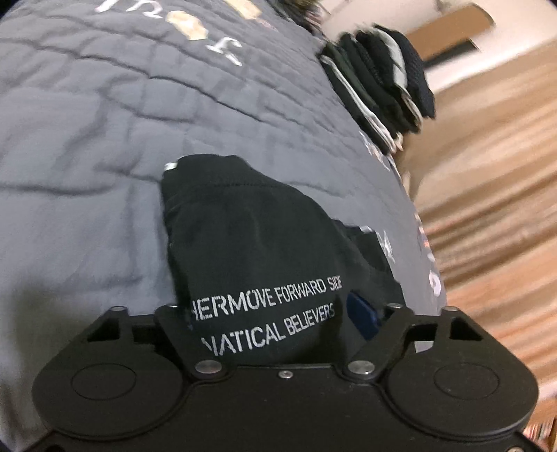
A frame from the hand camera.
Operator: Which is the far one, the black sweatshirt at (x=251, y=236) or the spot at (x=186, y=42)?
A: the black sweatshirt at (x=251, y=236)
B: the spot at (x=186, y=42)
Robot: B
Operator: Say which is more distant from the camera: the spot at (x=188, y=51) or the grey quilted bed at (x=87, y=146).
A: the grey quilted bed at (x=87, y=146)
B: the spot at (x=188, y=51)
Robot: B
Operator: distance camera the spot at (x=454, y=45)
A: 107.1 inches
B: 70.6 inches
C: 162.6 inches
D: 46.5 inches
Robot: D
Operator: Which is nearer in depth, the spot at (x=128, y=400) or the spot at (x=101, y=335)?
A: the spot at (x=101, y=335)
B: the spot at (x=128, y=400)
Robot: B
